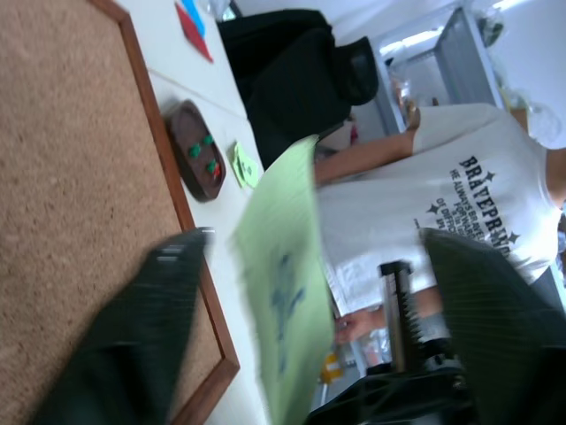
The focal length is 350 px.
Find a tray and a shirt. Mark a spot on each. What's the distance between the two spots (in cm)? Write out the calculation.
Tray: pixel (181, 123), depth ≈ 31.9 cm
Shirt: pixel (478, 204), depth ≈ 81.1 cm
Difference in the image plane ≈ 55.9 cm
Depth difference = 81.1 - 31.9 = 49.2 cm
Total distance = sqrt(difference in the image plane^2 + depth difference^2) = sqrt(55.9^2 + 49.2^2) = 74.5 cm
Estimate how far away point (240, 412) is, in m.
0.278
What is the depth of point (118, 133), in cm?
22.0
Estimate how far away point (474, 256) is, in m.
0.081
